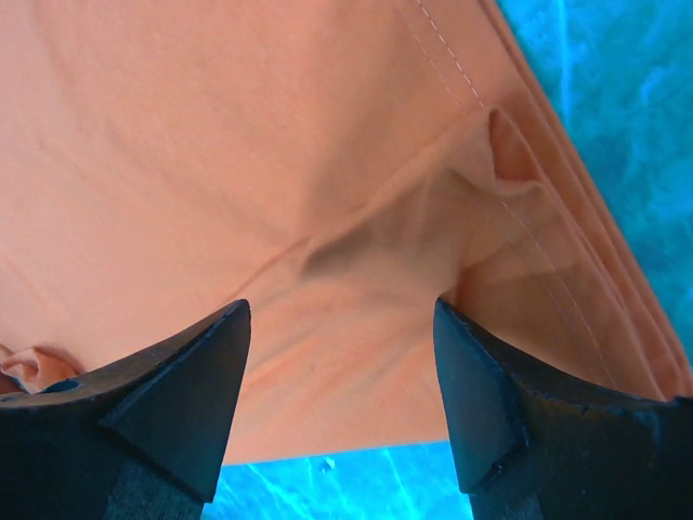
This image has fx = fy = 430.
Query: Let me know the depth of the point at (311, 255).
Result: approximately 0.17 m
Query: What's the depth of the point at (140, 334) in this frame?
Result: approximately 0.29 m
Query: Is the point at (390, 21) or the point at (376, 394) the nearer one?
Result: the point at (390, 21)
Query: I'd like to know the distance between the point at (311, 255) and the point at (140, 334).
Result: approximately 0.18 m
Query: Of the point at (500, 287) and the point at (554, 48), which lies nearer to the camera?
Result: the point at (554, 48)
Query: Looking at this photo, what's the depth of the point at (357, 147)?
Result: approximately 0.14 m
